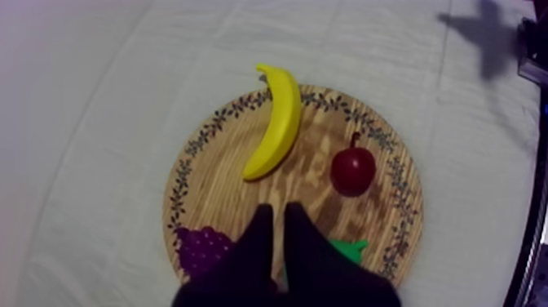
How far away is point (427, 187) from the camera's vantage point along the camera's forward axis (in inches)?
13.67

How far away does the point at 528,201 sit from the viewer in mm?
302

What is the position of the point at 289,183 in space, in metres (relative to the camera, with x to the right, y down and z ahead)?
(0.020, 0.034, 0.394)

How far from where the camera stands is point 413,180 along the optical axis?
1.133 feet

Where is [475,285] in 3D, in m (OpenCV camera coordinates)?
(0.237, 0.153, 0.293)

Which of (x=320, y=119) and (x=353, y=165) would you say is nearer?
(x=353, y=165)

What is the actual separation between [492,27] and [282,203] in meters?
0.43

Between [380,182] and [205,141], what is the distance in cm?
23.8

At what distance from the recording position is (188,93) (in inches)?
18.87

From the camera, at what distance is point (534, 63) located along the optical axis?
31.8 cm

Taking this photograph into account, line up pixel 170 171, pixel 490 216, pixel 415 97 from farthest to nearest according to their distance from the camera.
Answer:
pixel 170 171
pixel 415 97
pixel 490 216

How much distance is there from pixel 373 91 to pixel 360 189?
0.471ft

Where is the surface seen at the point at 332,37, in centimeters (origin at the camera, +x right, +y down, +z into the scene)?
(8.9, -18.0, 44.9)

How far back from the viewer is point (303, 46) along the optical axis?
0.46 metres

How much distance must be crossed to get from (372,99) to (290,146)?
12.6 cm

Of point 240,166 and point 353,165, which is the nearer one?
point 353,165

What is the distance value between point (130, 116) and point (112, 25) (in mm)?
198

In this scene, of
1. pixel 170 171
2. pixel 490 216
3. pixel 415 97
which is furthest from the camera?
pixel 170 171

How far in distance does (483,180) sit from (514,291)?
0.15m

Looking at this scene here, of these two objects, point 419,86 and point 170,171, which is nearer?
point 419,86

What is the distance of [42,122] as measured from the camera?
1.460 feet

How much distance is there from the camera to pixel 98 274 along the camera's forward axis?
41.8cm

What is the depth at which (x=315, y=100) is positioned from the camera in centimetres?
41.2
